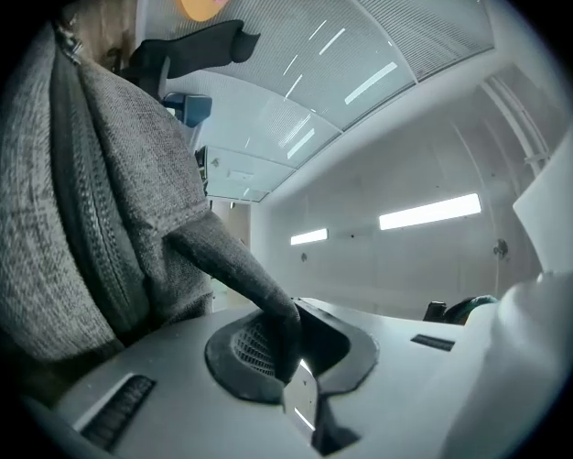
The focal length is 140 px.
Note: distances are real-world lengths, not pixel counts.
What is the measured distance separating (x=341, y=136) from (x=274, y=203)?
2.92 metres

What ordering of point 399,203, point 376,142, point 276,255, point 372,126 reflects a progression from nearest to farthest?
point 372,126, point 376,142, point 399,203, point 276,255

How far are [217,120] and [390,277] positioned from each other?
3.68 meters

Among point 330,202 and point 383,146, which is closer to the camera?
point 383,146

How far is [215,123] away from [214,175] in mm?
1348

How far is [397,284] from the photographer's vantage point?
2.03m

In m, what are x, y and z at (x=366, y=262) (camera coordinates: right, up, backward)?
(1.653, -0.681, -2.583)

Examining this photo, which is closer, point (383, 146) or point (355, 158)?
point (383, 146)

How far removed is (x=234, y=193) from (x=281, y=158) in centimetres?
186.2

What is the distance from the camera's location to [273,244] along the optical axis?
4.53m

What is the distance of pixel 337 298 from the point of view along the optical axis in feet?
10.21

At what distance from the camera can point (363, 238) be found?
8.732 ft

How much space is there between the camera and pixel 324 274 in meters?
3.39

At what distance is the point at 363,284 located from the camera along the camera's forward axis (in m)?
2.57

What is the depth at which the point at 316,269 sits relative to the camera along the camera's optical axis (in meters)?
3.51

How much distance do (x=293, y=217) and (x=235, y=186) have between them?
5.925 ft

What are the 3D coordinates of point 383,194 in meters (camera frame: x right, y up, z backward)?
(1.831, 0.656, -2.247)

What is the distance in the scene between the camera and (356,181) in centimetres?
266.0

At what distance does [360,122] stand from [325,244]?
2692 mm

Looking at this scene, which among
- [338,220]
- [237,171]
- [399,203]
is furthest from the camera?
[338,220]

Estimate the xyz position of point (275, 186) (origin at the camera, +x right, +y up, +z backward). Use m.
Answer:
(-0.256, 1.051, -3.271)

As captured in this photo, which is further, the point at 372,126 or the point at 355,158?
the point at 355,158

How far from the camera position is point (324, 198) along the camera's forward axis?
3.30m
